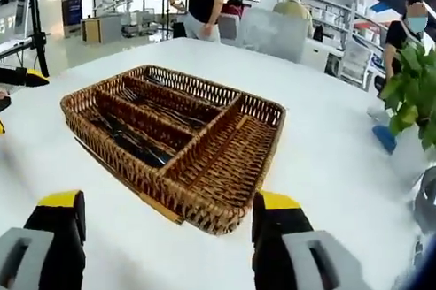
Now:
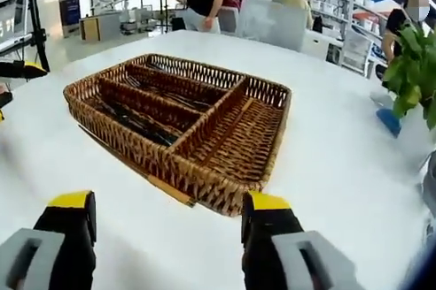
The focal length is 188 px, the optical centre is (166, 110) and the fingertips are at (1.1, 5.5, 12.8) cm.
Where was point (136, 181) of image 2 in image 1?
[129, 197]
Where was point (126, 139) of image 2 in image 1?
[119, 157]
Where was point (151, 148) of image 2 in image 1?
[143, 169]
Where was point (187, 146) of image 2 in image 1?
[178, 167]
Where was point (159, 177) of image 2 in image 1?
[150, 195]
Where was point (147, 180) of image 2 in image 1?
[139, 197]
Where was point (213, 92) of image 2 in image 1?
[208, 109]
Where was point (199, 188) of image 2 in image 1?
[187, 209]
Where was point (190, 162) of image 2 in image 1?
[180, 185]
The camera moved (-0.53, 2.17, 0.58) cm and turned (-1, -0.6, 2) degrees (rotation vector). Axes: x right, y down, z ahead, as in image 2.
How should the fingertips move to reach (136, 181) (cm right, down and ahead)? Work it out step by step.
Same point in image 1: (129, 197)
Lens distortion: too large to triangulate
Depth by eye ≈ 20.7 cm
Right of the camera ≈ -3.4 cm
Down from the camera ≈ 8.4 cm
From the fingertips = (right, down, depth) - fingertips = (-3.4, 8.4, 20.7) - (1.1, 5.5, 12.8) = (-4.5, 2.9, 7.9) cm
Between the fingers? no
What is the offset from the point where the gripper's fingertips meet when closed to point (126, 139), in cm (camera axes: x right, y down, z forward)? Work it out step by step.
Same point in image 1: (119, 157)
Lens distortion: too large to triangulate
Depth by eye ≈ 21.5 cm
Right of the camera ≈ -4.7 cm
Down from the camera ≈ 3.4 cm
From the fingertips = (right, down, depth) - fingertips = (-4.7, 3.4, 21.5) - (1.1, 5.5, 12.8) = (-5.8, -2.1, 8.7) cm
Between the fingers? no
